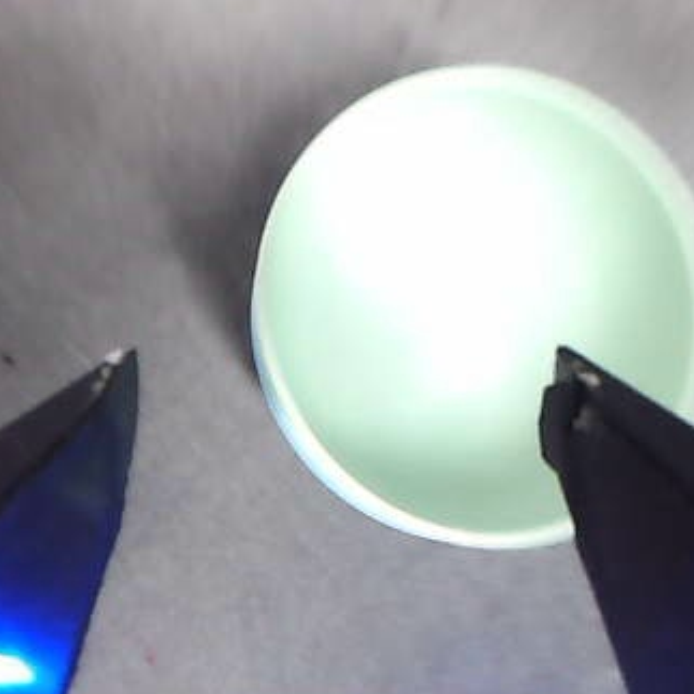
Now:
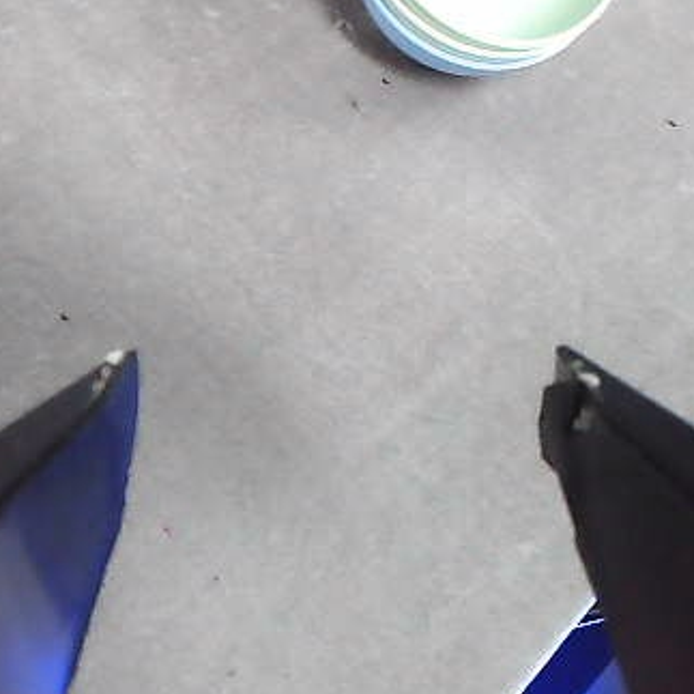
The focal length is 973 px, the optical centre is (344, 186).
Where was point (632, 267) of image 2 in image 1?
out of view
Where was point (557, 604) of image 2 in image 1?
out of view
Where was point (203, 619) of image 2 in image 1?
out of view
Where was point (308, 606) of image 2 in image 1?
out of view
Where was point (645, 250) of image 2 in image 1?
out of view
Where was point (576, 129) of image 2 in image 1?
out of view
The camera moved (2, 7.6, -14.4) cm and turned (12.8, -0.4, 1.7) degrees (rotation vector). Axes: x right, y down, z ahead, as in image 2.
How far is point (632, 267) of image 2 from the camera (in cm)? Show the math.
In image 1: out of view, so can't triangulate
Depth ≈ 51.4 cm
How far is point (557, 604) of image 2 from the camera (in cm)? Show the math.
In image 1: out of view, so can't triangulate
Depth ≈ 42.5 cm
